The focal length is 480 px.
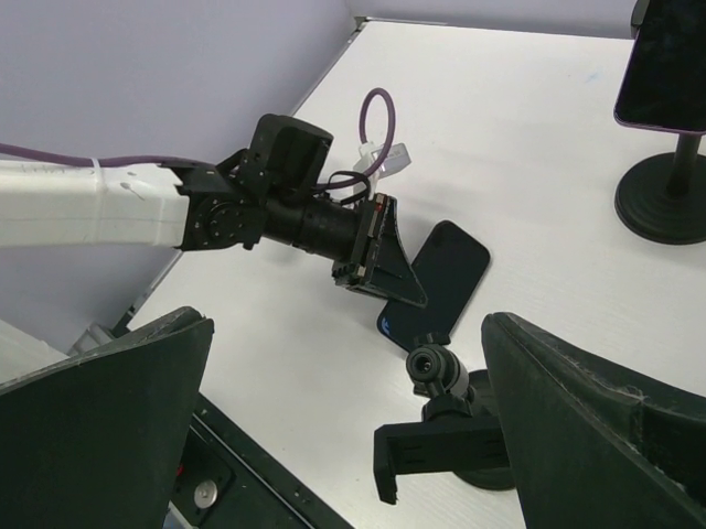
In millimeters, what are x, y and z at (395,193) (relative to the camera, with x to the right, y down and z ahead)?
(59, -98, 656)

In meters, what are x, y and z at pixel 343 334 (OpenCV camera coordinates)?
(-0.011, 0.085, 0.577)

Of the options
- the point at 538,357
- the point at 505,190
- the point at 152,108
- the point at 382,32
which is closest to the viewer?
the point at 538,357

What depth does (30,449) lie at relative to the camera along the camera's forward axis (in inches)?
2.62

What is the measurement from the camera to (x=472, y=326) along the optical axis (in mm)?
519

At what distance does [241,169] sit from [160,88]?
0.367m

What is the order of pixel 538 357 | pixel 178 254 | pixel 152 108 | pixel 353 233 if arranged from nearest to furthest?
pixel 538 357 → pixel 353 233 → pixel 152 108 → pixel 178 254

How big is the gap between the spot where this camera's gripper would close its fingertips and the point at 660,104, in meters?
0.342

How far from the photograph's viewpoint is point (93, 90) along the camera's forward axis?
641 millimetres

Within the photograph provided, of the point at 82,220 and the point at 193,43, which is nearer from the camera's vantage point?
the point at 82,220

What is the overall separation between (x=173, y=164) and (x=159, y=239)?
0.069m

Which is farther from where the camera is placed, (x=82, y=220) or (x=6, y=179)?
(x=82, y=220)

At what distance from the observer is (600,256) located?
50.3 centimetres

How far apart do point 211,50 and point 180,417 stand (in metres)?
0.751

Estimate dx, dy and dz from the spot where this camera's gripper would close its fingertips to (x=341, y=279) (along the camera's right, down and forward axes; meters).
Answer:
(-0.009, -0.002, 0.342)

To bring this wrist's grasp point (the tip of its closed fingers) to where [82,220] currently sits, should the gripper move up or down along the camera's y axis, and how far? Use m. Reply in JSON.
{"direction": "up", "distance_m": 0.050}

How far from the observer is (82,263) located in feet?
2.323

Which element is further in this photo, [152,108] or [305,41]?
[305,41]

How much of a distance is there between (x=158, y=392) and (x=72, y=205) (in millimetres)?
286

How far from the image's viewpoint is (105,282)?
0.745 m

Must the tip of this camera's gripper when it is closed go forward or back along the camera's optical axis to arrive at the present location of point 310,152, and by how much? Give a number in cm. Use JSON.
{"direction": "forward", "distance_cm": 28.9}

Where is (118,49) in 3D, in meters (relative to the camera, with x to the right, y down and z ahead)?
(-0.322, -0.296, 0.646)

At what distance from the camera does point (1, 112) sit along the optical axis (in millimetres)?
573

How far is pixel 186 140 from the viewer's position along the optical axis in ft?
2.532

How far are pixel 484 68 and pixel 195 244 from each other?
0.526 m

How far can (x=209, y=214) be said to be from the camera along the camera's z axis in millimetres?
409

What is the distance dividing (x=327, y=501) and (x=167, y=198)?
33.8 cm
